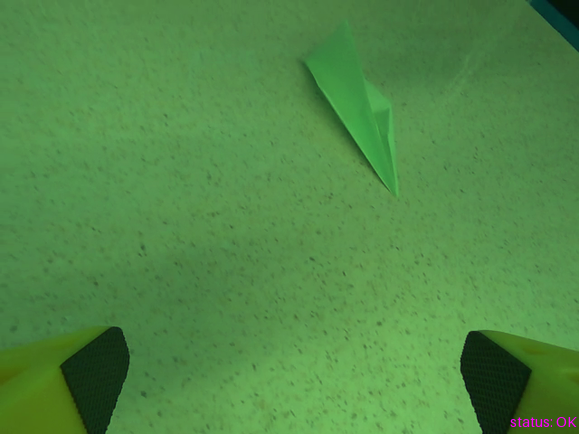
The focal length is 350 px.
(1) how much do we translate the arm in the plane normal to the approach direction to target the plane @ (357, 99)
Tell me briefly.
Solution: 6.4 centimeters right and 1.4 centimeters up in the gripper's frame.
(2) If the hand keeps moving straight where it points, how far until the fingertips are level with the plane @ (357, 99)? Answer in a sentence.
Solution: I'd say 31.7 centimeters.
